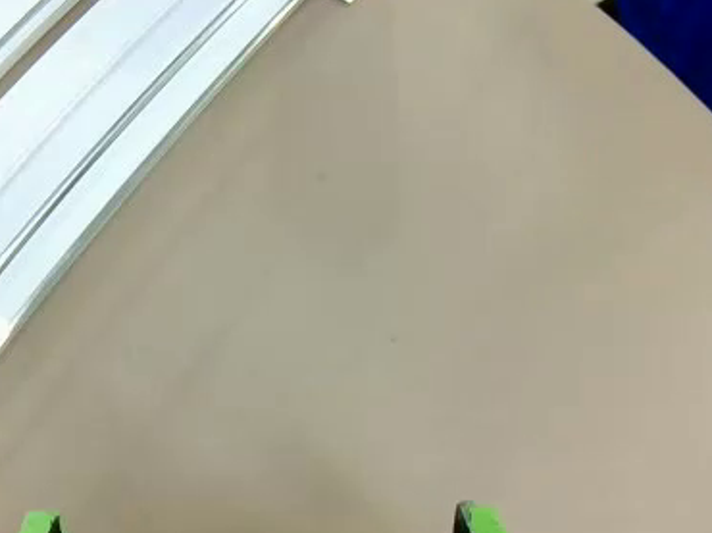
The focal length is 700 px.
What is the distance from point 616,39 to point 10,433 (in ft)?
1.14

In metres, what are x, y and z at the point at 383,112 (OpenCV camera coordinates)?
(0.013, -0.066, 0.298)

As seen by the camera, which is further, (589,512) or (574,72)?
(574,72)

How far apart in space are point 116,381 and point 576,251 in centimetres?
20.4

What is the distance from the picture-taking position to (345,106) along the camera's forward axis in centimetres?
29.3

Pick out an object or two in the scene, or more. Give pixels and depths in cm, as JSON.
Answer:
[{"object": "rack", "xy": [27, 208], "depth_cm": 24.1}]

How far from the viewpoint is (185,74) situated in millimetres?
271

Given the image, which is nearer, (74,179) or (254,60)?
(74,179)

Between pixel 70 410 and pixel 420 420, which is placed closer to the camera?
pixel 70 410

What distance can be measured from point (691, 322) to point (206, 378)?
232mm

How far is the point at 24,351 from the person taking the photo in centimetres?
23.3

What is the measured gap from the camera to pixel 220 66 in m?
0.28

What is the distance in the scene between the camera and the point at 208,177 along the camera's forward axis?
26.8 cm

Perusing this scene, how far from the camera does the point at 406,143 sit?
0.30m

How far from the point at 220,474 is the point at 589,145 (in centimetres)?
22.7

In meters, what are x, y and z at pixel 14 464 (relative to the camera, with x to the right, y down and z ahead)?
(-0.121, 0.070, 0.222)

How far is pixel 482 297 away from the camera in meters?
0.29

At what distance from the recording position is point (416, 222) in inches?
11.37
